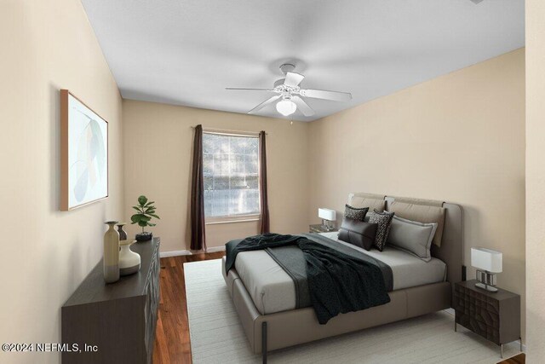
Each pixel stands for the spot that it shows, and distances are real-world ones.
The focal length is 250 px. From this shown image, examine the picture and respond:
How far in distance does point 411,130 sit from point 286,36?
2.19m

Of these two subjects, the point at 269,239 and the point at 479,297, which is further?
the point at 269,239

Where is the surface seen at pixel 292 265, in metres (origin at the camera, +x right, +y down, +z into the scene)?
(0.20, 0.83, 2.48)

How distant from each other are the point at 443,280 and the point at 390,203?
1.16m

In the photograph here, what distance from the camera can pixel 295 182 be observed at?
18.7ft

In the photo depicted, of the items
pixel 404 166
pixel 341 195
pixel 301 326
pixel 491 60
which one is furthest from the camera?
pixel 341 195

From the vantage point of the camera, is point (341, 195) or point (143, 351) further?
point (341, 195)

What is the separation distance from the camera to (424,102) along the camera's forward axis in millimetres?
3219

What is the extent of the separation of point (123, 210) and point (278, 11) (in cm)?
381

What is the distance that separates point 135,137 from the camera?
14.2 feet

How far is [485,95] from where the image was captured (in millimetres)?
2582

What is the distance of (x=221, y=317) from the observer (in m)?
2.69

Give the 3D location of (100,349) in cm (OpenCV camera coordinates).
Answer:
(-101, 99, 148)

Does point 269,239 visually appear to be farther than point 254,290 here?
Yes

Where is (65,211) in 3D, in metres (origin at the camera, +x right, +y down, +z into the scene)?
(-1.28, 0.18, 1.55)

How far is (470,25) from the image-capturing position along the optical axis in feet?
6.58

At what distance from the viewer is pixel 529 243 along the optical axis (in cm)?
96

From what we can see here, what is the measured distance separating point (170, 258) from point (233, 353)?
110 inches

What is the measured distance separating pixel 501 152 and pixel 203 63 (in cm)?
319

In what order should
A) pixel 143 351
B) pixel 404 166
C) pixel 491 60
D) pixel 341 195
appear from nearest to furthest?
pixel 143 351, pixel 491 60, pixel 404 166, pixel 341 195

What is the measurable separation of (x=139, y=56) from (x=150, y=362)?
2.79m

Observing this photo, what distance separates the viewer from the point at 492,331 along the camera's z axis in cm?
213

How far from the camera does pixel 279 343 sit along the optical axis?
6.75 feet
